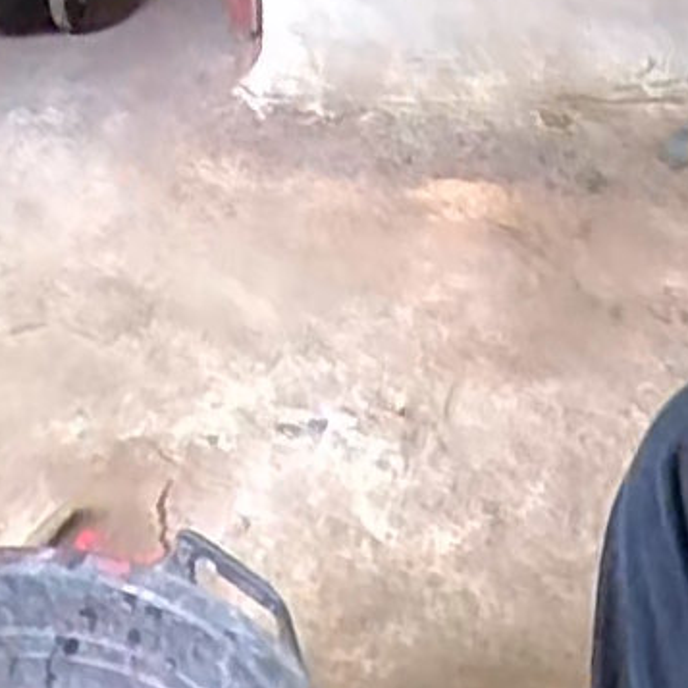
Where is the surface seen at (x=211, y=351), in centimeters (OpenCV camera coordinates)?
(-13.7, 0.7, 120.9)

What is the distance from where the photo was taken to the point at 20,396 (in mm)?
1191

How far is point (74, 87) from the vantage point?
1.791 meters

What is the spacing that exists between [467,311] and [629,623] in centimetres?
79.8

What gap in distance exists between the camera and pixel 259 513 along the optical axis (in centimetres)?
101.9

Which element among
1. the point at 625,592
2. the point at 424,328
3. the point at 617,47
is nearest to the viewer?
the point at 625,592

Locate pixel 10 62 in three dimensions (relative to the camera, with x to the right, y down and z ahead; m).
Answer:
(-0.549, -0.464, 1.908)

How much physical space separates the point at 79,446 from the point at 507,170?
660mm

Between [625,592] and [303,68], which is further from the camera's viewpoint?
[303,68]

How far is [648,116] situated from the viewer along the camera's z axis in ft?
5.064

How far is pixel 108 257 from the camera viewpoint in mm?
1403

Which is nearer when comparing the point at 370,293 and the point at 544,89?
the point at 370,293

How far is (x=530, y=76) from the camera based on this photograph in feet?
5.245

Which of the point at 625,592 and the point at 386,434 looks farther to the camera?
the point at 386,434

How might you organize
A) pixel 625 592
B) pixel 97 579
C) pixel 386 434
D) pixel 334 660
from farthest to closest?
pixel 386 434 > pixel 334 660 > pixel 97 579 > pixel 625 592

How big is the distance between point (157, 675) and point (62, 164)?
40.26 inches

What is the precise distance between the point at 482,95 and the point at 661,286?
1.638ft

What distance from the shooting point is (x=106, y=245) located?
1426mm

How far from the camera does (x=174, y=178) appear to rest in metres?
1.544

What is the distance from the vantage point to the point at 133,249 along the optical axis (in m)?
1.413

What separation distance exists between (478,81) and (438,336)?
575 mm

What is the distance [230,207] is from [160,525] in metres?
0.537

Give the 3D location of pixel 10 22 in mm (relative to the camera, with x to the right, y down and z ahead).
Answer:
(-579, -559, 2007)
